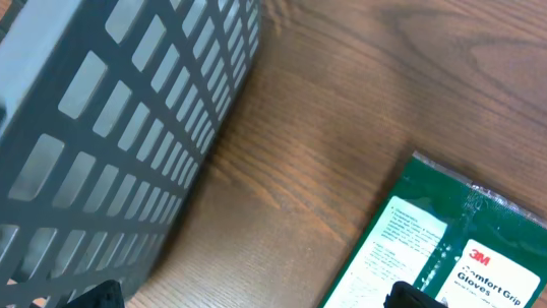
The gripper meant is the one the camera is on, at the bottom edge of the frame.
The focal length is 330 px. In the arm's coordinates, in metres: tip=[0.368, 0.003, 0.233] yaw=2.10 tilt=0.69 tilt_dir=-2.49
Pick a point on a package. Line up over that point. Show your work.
Package: pixel (450, 240)
Where the gripper would land: (274, 272)
Error right in the image ≈ 0.152 m
Error up in the image ≈ 0.029 m
Image right, in the arm's axes = (cos(yaw), sin(yaw)) = (cos(2.10), sin(2.10)) = (-0.505, 0.863)
Image up, in the arm's axes = (-sin(yaw), cos(yaw)) = (-0.863, -0.505)
Move = error right * image right + error up * image up = 0.152 * (-0.505, 0.863) + 0.029 * (-0.863, -0.505) = (-0.102, 0.117) m
New position = tip + move = (0.368, 0.003) + (-0.102, 0.117) = (0.266, 0.120) m
Length of the move = sqrt((-0.102)^2 + 0.117^2) = 0.155 m
Lined up already (within 0.02 m)? 0.155 >= 0.02, so no
